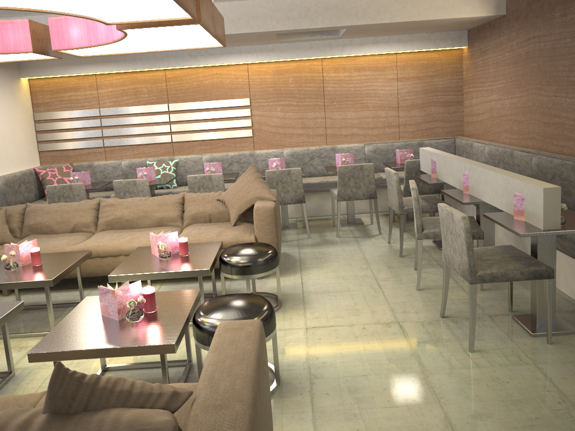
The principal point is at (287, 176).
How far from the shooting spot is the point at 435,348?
2.81m

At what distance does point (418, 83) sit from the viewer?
6473 millimetres

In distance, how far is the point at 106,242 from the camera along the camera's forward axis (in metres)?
4.09

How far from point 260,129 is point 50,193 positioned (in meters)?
2.65

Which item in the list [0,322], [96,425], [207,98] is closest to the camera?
[96,425]

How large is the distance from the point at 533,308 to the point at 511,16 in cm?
324

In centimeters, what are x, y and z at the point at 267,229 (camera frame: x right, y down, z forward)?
(-17, 43, 402)

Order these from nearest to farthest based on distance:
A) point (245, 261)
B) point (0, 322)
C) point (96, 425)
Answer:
point (96, 425) → point (0, 322) → point (245, 261)

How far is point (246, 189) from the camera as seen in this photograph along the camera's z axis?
431cm

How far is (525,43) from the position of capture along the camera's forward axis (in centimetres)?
475

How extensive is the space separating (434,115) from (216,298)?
477cm

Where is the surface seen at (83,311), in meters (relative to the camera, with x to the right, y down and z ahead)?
(-1.08, 0.71, 2.63)

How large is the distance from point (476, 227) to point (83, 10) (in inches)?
112

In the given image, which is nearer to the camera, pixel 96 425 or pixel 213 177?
pixel 96 425

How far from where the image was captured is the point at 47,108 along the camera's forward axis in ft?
21.3

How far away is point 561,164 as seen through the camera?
3931mm

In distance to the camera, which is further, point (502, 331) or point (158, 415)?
point (502, 331)

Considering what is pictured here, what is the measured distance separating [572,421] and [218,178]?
3723 mm

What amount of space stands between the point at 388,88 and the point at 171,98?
9.32 feet

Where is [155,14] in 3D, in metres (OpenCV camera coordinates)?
(-0.65, -0.80, 2.46)

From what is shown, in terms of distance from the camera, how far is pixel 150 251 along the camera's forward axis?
145 inches

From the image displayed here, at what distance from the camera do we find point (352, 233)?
5326mm
